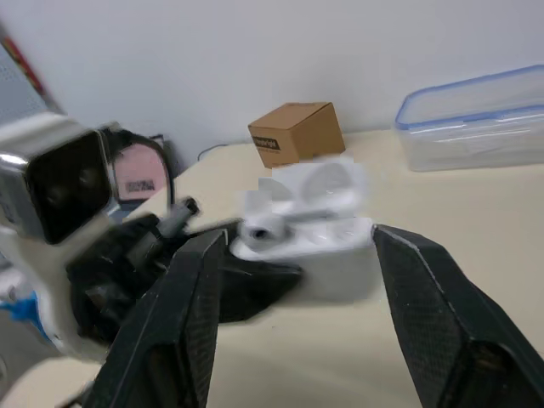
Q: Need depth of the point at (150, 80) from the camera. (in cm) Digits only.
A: 88
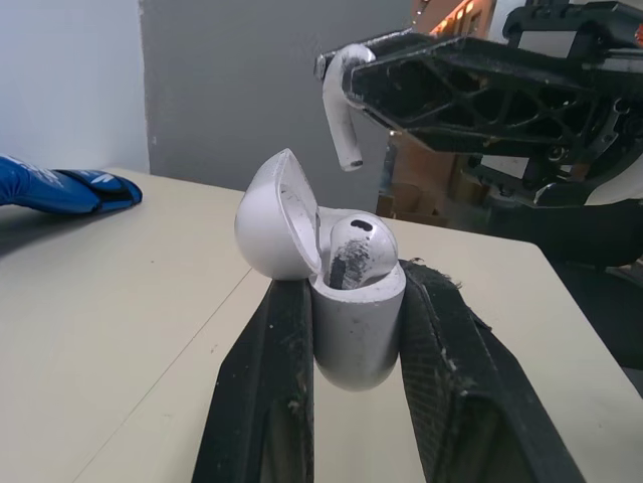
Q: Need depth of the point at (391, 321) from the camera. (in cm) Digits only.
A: 8
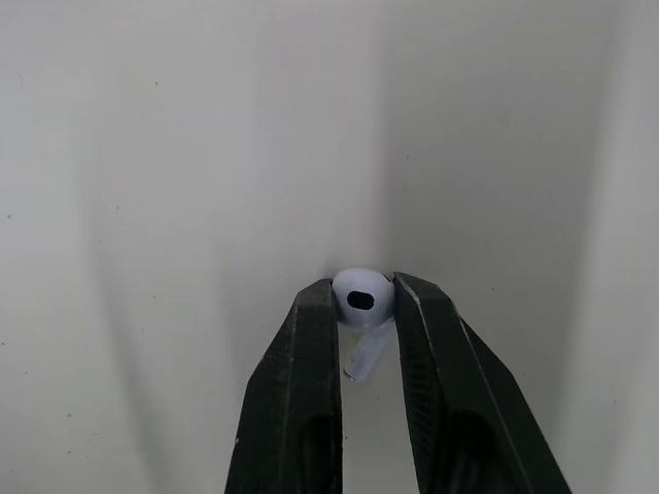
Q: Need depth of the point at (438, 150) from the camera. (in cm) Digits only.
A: 9
